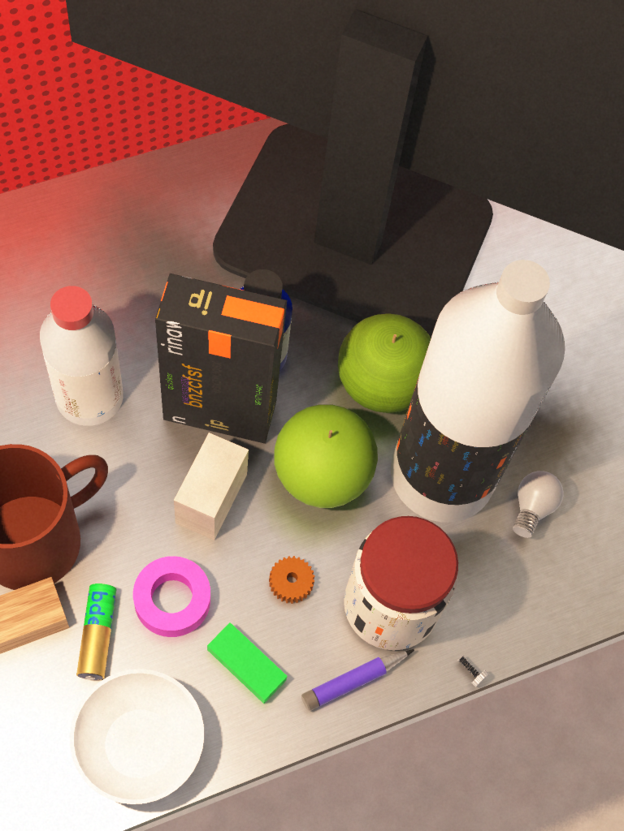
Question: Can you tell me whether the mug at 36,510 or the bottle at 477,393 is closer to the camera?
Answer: Closer: the bottle

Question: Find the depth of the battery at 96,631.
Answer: About 97.8 cm from the camera.

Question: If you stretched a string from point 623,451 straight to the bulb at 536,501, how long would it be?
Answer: It's about 10.9 cm.

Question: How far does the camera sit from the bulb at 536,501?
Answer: Approximately 103.7 cm.

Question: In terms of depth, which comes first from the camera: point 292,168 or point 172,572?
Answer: Point 172,572 is nearer.

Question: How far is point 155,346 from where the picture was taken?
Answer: 110.6 cm.

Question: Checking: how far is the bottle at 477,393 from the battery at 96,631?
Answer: roughly 34.9 cm

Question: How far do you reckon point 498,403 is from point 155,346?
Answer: Around 36.4 cm, point to point.

